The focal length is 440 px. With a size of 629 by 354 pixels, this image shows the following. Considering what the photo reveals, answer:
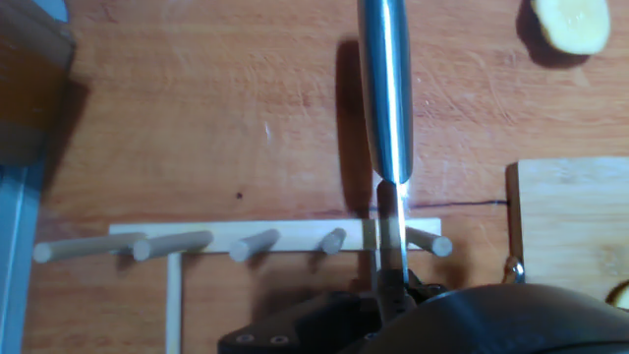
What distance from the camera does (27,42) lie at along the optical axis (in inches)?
10.74

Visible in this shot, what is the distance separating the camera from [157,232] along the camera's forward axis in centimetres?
29.9

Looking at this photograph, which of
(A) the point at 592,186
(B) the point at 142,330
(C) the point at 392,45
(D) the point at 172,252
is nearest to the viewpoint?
(C) the point at 392,45

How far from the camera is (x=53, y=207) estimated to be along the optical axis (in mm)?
311

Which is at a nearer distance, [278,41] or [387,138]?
[387,138]

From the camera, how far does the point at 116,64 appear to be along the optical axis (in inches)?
12.59

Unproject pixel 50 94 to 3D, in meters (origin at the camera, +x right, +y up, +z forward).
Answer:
(-0.185, 0.058, 0.306)

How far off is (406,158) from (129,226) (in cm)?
20.3

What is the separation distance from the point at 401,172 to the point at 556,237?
143 millimetres

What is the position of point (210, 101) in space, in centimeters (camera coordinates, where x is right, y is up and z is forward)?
(-7.7, 5.4, 31.3)

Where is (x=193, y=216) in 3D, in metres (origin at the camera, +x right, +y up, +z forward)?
(-0.088, -0.026, 0.305)

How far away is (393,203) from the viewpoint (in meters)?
0.190

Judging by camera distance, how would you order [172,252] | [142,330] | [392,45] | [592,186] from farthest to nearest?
[142,330]
[592,186]
[172,252]
[392,45]

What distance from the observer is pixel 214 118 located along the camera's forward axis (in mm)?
311

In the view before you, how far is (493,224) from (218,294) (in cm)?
18.9

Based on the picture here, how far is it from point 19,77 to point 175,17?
0.108 m

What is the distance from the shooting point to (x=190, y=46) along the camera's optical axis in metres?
0.318

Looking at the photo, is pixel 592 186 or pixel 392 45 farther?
pixel 592 186

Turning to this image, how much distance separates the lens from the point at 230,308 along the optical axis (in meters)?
0.298

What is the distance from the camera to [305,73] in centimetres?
31.1

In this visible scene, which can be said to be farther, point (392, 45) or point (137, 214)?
point (137, 214)

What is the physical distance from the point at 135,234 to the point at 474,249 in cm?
21.2

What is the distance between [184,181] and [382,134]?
16.8cm
